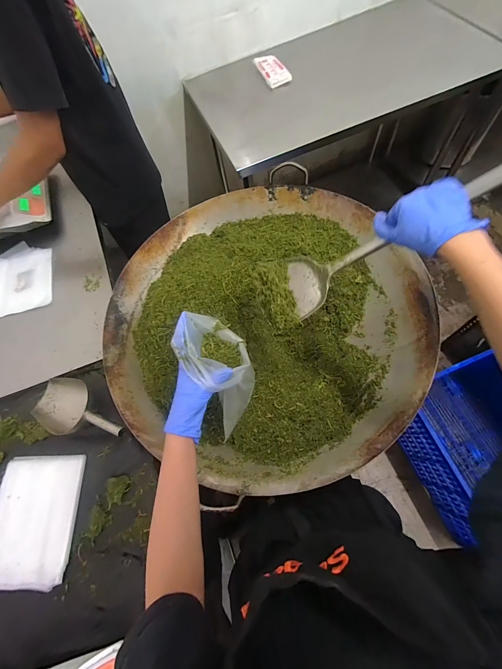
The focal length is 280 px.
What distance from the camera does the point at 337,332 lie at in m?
0.806

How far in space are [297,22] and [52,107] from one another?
48.51 inches

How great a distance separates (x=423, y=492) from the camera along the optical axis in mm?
1253

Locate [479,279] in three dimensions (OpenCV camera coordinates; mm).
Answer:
(277, -67, 333)

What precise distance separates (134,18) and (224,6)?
1.204 ft

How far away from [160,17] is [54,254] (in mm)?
1034

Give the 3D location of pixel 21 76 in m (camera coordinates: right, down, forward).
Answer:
(-0.477, -0.537, 0.572)

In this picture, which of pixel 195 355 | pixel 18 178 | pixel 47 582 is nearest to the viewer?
pixel 195 355

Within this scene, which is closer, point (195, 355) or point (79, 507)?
point (195, 355)

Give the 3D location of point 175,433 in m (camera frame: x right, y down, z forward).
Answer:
(-0.108, 0.143, 0.395)

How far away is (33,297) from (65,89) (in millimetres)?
527

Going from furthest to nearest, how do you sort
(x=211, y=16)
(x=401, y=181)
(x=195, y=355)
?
(x=401, y=181)
(x=211, y=16)
(x=195, y=355)

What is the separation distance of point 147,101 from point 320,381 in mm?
1485

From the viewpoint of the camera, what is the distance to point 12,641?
1.713 ft

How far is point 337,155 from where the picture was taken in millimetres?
1958

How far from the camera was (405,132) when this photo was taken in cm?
175.6

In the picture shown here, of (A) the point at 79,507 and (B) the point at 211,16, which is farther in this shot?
(B) the point at 211,16

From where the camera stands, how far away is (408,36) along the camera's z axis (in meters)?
1.171

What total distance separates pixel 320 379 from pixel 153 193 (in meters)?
0.921

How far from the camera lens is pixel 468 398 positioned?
1.303 meters

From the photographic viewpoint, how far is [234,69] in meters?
1.190

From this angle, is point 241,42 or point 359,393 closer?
point 359,393

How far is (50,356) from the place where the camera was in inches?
29.11
